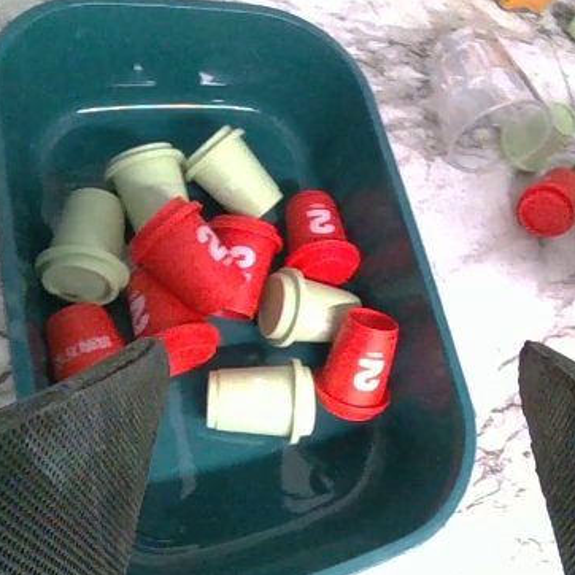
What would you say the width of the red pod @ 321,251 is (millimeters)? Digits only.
27
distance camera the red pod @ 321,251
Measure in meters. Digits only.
0.291
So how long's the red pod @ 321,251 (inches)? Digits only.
1.8
